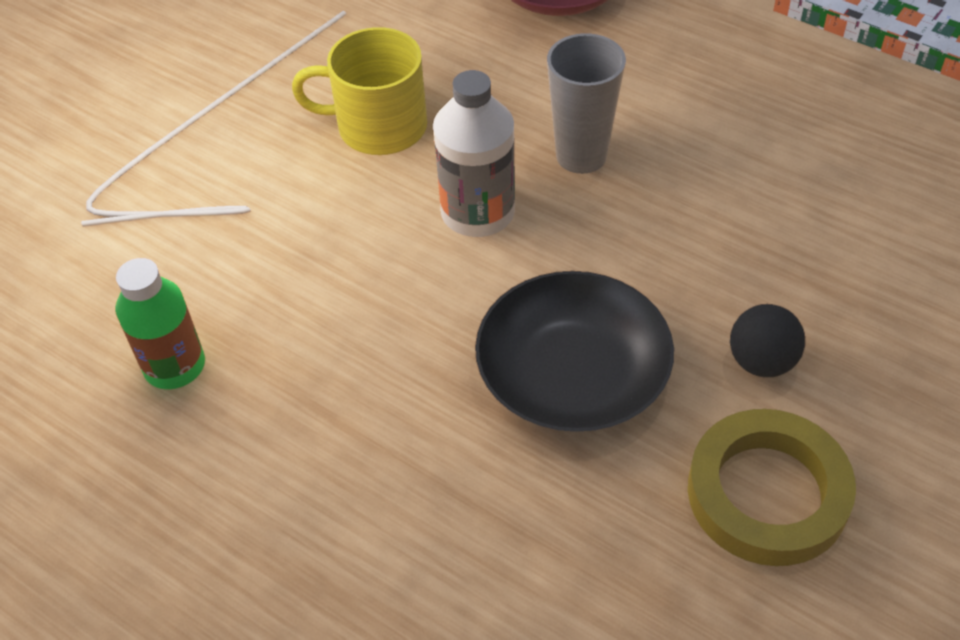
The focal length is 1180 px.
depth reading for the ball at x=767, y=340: 34.6 inches
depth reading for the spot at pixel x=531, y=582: 32.4 inches
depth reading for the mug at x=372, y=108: 40.9 inches
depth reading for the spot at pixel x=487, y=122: 36.8 inches
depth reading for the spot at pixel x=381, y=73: 43.7 inches
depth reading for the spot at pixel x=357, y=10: 47.8 inches
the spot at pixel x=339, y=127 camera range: 42.9 inches
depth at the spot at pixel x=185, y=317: 35.2 inches
